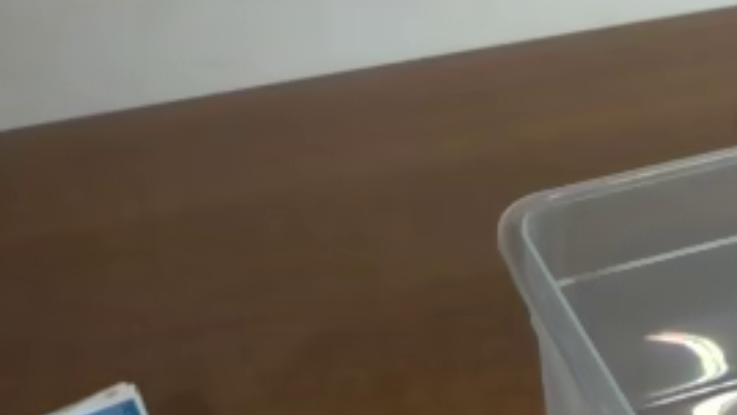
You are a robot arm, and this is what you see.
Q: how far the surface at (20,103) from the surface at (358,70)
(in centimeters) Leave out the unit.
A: 22.7
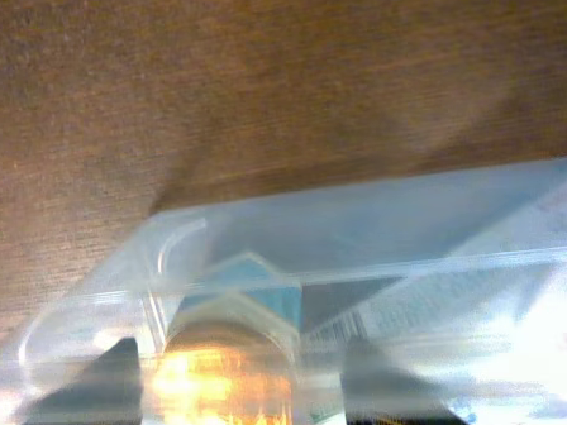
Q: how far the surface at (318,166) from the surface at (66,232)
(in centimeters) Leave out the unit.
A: 10.2
